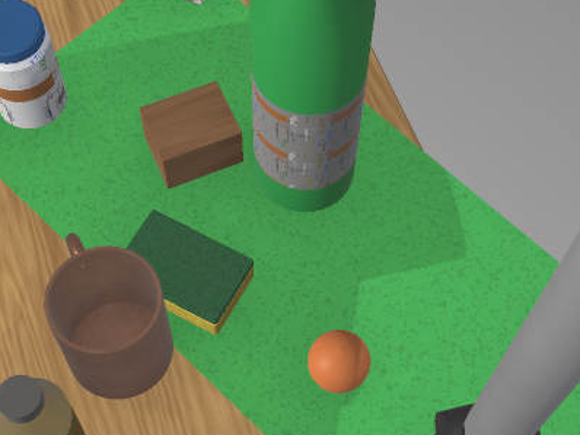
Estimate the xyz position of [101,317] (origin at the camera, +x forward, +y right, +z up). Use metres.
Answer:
(0.909, -0.154, -0.081)

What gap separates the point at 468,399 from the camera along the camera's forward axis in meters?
0.885

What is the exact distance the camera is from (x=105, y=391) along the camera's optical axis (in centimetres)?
86.7

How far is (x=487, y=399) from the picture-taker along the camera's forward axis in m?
0.667

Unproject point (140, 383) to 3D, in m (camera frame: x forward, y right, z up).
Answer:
(0.864, -0.116, -0.128)

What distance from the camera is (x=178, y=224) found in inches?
36.23

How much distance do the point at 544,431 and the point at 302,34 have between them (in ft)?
1.223

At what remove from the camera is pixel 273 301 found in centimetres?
92.2

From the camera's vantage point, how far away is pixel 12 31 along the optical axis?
2.965ft

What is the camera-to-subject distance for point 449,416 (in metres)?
0.755

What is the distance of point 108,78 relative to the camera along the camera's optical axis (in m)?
1.021

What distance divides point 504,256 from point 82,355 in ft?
1.208

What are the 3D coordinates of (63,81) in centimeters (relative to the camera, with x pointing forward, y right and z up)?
(99.2, -20.1, 12.1)

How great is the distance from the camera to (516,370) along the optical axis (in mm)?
598
